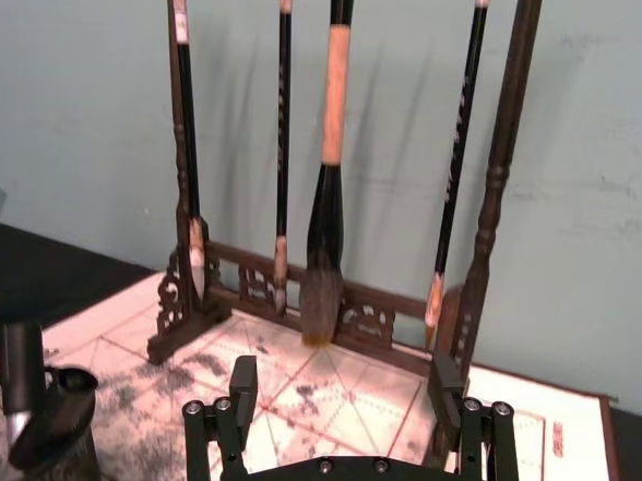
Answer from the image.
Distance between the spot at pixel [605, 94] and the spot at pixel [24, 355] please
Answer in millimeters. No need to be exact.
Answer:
About 402 mm
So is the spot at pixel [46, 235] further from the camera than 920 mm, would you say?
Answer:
No
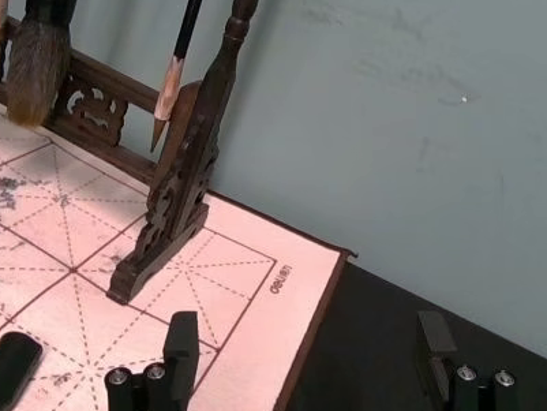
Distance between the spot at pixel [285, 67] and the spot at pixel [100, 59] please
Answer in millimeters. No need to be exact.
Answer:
About 158 mm
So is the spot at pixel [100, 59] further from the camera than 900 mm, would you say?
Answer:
No
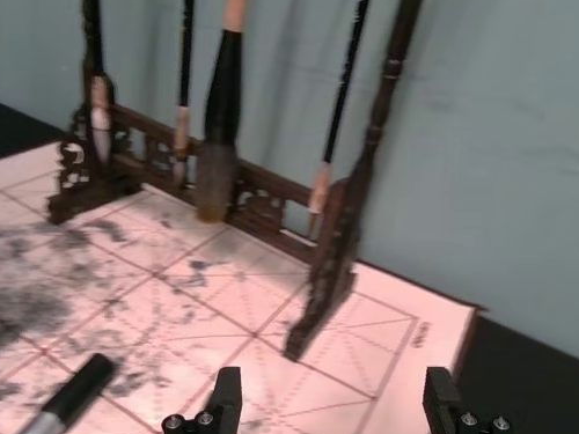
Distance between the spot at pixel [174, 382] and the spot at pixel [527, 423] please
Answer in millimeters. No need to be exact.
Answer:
About 240 mm
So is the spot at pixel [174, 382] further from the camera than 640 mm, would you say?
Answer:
No
